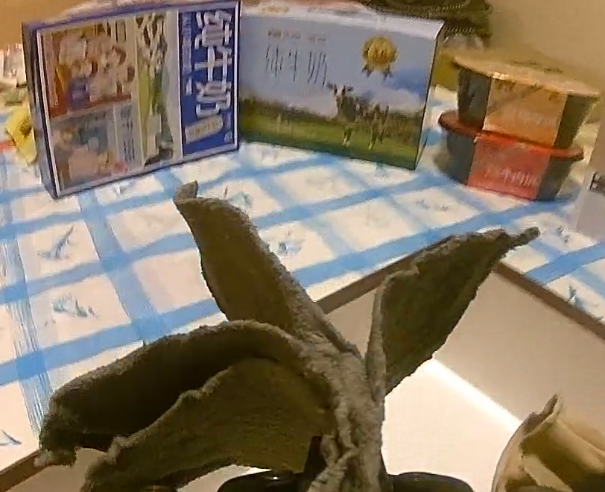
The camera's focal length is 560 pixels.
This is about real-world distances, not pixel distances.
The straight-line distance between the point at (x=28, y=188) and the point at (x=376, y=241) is 47 centimetres.
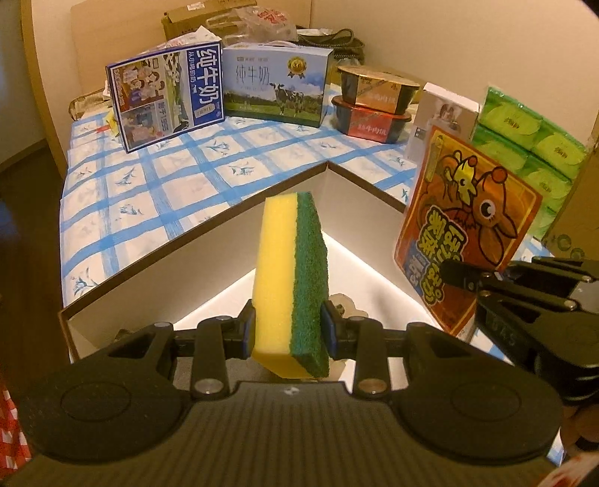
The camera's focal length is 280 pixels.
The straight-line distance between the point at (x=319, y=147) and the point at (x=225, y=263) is 41 centimetres.
